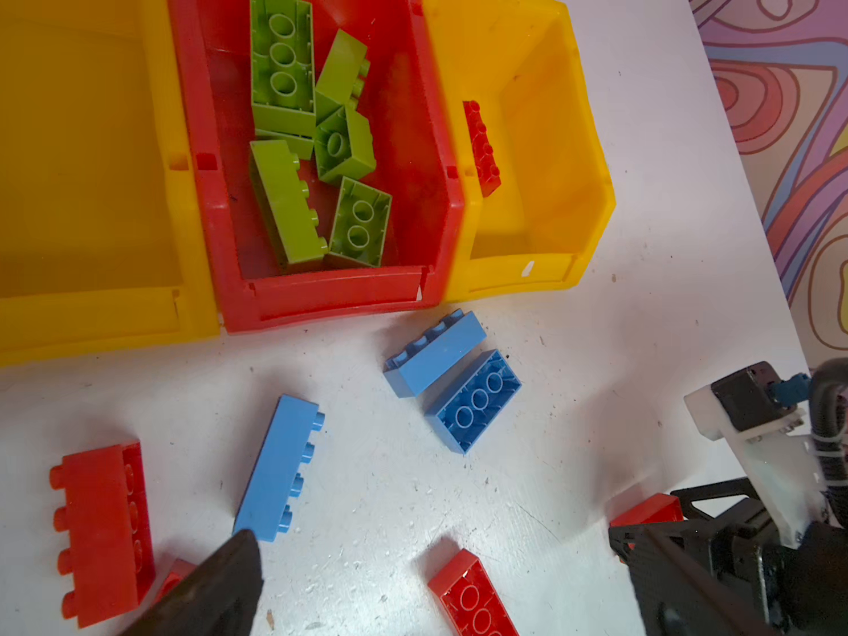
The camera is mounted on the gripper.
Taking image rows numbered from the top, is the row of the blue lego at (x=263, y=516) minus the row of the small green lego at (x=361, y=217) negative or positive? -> positive
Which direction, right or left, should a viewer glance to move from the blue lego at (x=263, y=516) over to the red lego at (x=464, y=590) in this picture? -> right
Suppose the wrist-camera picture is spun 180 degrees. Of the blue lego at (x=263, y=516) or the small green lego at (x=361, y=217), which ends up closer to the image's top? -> the blue lego
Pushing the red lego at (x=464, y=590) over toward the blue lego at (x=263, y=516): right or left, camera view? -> left
